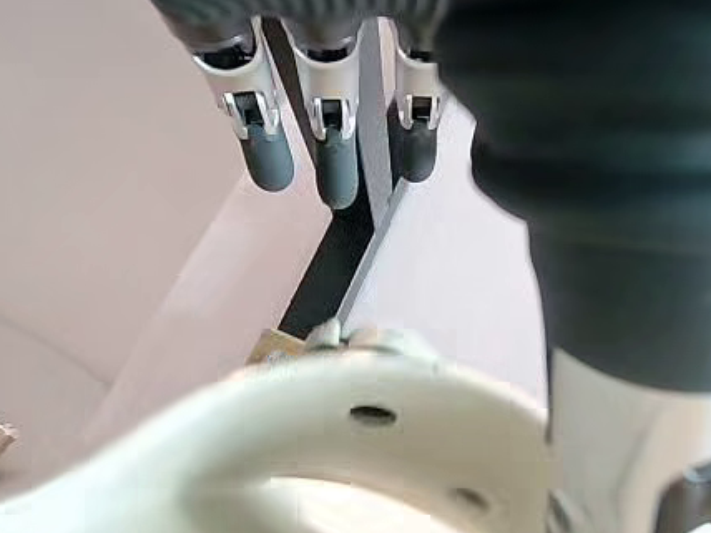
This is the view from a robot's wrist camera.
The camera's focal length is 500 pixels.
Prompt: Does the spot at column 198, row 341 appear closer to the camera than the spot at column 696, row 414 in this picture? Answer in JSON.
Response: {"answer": false}

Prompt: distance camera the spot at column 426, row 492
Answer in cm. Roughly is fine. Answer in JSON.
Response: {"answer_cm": 16}

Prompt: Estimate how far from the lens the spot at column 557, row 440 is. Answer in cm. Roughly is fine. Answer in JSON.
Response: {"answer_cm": 8}

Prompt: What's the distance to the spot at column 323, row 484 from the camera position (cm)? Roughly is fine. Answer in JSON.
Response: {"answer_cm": 17}

